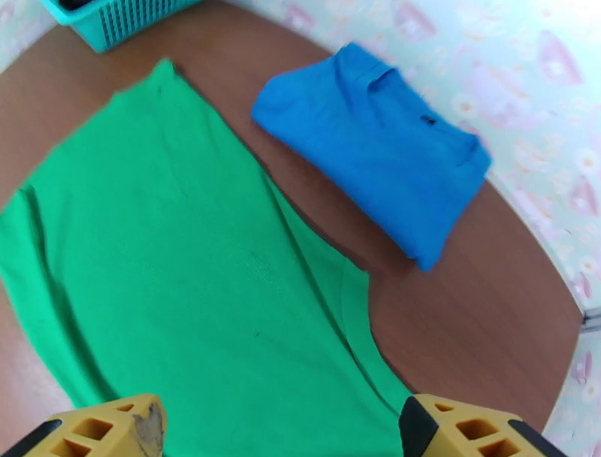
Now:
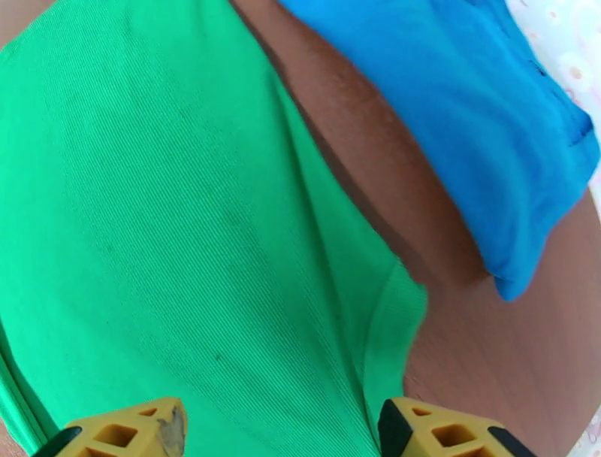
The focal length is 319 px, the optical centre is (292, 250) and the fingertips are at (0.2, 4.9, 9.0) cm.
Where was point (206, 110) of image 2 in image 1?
[229, 197]
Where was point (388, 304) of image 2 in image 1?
[347, 283]
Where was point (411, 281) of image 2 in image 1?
[357, 268]
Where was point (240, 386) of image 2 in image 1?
[273, 351]
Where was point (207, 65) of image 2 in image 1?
[224, 169]
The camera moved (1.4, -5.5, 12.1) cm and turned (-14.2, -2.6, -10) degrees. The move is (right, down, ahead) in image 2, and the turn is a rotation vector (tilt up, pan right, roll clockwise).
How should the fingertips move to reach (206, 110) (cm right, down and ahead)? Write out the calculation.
In image 1: (229, 197)
Lens distortion: too large to triangulate
Estimated depth: about 14.6 cm
Right of the camera: about -4.3 cm
Down from the camera: about -7.1 cm
Offset = (right, down, depth) - fingertips = (-4.3, -7.1, 14.6) - (0.2, 4.9, 9.0) = (-4.5, -12.0, 5.6) cm
Would closing now pinch that exact spot? no
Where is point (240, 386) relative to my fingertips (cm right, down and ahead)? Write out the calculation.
In image 1: (273, 351)
Lens distortion: small
Without the rotation = (273, 351) rotated by (14.2, 2.6, 10) degrees = (278, 266)
Parallax in y = 266 - 386 = -120 px
Pixels from centre = 266 - 250 = 16 px
Depth = (focal length * move down - pixels from centre * move ahead) / parallax = (319 * (-5.5) - 16 * 12.1) / (-120) = (-1754.5 - 193.6) / (-120) = -1948.1 / (-120) = 16.2 cm
Right of the camera: about -2.8 cm
Down from the camera: about 7.5 cm
Offset = (right, down, depth) - fingertips = (-2.8, 7.5, 16.2) - (0.2, 4.9, 9.0) = (-3.0, 2.6, 7.2) cm
Would closing now pinch that exact spot? no
